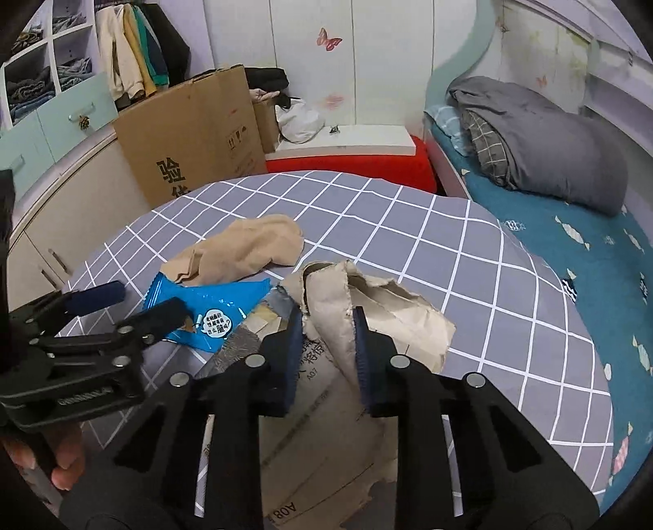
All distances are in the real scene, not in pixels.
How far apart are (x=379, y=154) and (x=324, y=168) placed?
252mm

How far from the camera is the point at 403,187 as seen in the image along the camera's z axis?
227 millimetres

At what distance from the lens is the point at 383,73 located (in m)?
1.00

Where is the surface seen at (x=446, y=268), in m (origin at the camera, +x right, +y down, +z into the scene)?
(0.081, 0.012, 0.159)

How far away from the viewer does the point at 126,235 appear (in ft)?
0.74

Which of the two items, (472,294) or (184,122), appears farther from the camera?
(184,122)

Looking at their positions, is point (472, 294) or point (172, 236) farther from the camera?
point (172, 236)

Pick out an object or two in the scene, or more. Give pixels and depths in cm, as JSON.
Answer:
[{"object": "paper bag", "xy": [392, 318], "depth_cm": 11.7}, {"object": "wrapper", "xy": [212, 310], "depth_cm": 14.1}]

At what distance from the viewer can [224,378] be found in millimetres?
67

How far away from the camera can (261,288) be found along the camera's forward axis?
153mm

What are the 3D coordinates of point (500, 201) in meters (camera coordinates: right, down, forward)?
(0.530, -0.153, 0.631)

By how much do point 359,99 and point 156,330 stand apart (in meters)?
1.34

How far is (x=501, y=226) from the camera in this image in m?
0.18

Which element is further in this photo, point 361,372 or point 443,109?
point 443,109

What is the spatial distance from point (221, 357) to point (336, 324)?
0.07m

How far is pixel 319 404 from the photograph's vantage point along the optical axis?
0.10m

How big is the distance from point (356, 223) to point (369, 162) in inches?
35.47

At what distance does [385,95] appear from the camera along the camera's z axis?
3.577 feet
